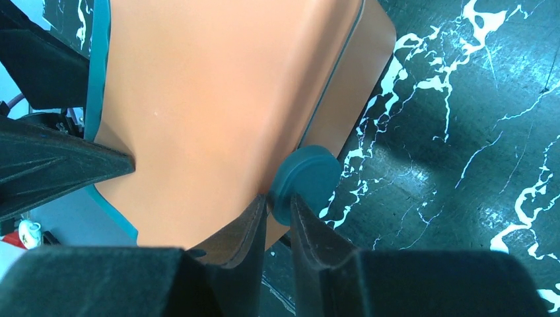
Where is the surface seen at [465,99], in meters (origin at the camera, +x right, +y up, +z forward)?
(0.141, 0.047, 0.216)

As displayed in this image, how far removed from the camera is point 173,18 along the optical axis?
142 millimetres

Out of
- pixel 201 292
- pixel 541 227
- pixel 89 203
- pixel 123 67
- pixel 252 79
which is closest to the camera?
pixel 201 292

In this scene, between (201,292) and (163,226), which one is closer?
(201,292)

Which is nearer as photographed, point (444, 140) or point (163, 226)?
point (163, 226)

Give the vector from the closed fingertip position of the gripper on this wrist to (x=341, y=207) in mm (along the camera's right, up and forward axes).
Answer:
(63, -27, 138)

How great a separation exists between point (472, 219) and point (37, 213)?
0.890m

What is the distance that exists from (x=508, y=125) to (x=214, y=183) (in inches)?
8.36

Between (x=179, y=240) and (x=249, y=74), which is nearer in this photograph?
(x=249, y=74)

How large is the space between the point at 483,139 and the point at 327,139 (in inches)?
5.14

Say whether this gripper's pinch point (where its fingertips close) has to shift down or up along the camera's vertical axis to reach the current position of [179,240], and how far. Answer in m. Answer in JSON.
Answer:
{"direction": "down", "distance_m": 0.029}

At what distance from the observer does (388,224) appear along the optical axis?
0.874 feet

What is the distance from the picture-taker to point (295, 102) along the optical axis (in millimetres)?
124

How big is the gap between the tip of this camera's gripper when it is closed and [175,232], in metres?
0.072

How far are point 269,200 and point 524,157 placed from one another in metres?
0.194

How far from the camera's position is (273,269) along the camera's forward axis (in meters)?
0.352

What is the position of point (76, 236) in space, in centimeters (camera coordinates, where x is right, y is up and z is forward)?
(-44.2, -16.3, 61.3)

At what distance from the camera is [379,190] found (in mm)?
265

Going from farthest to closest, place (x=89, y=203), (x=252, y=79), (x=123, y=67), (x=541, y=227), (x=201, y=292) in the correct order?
(x=89, y=203) → (x=541, y=227) → (x=123, y=67) → (x=252, y=79) → (x=201, y=292)

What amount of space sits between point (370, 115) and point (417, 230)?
0.111 m

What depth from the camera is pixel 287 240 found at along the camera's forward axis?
0.335 meters

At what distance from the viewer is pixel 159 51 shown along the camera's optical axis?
0.152m

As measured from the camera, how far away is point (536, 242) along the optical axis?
8.36 inches

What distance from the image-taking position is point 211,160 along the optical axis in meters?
0.148

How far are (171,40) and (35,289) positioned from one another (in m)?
0.141

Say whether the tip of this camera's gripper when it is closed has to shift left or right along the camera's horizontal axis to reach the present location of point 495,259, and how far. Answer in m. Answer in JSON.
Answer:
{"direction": "right", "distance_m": 0.027}

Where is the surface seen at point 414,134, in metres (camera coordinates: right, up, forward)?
(0.113, 0.023, 0.240)
